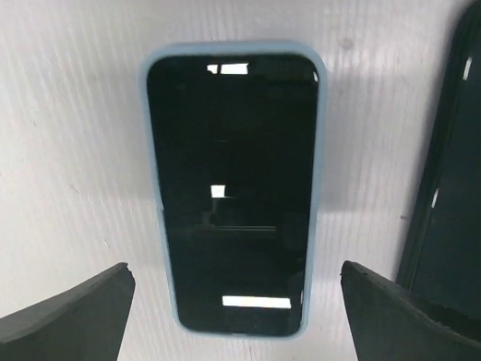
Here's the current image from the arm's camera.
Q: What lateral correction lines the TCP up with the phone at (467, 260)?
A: Close to 11.1 cm right.
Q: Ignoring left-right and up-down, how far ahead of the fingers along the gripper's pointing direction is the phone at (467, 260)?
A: 1.6 cm more.
